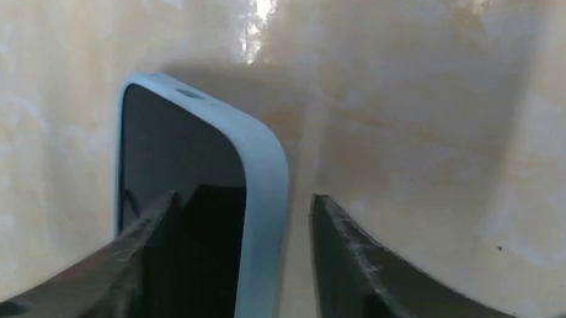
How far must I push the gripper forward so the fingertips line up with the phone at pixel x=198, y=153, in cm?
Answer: 0.7 cm
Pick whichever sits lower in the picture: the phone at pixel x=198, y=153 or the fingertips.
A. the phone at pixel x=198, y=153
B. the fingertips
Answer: B
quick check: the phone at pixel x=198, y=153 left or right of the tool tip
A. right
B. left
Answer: B
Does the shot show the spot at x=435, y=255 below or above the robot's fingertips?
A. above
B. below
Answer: B
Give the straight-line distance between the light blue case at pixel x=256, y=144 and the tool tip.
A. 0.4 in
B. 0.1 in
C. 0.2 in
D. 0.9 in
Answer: D
